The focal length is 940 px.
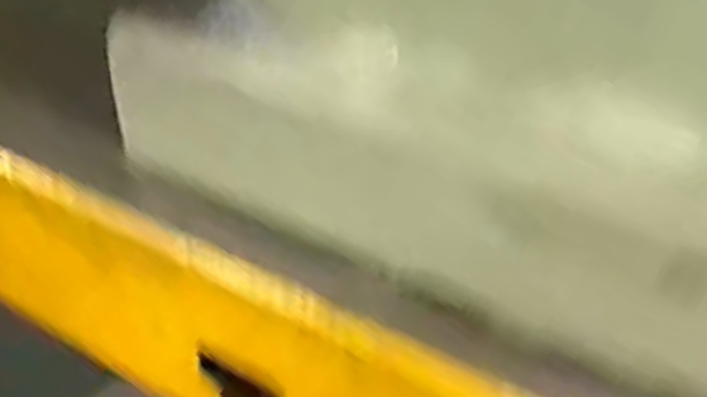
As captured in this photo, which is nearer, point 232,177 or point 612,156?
point 612,156

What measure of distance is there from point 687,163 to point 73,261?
0.738ft

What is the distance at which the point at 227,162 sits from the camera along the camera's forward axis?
12.74 inches

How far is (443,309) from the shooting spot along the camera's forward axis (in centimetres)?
28.0

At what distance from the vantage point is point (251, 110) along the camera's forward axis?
0.31 metres

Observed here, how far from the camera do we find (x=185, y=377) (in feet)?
1.10

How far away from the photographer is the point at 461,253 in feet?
0.90

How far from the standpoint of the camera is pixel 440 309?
280 millimetres

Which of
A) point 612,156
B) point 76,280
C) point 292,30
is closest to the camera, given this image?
point 612,156

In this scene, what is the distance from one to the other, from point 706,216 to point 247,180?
6.18 inches

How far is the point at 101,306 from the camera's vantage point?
35.0 cm

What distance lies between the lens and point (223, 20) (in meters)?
0.31

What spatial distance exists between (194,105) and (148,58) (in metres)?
0.02

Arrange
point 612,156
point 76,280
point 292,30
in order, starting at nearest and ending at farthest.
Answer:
point 612,156 < point 292,30 < point 76,280

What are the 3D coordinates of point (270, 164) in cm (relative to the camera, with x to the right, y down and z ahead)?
(-2.8, -1.1, 31.5)

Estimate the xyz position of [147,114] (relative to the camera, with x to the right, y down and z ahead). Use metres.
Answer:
(-0.073, -0.029, 0.333)

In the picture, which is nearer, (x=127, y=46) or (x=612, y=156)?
(x=612, y=156)

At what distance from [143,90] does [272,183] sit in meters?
0.06

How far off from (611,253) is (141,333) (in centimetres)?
18.1

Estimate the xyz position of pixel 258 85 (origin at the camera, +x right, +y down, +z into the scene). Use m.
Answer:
(-0.031, -0.037, 0.308)

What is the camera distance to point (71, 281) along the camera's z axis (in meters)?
0.35

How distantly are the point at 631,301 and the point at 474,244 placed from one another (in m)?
0.05
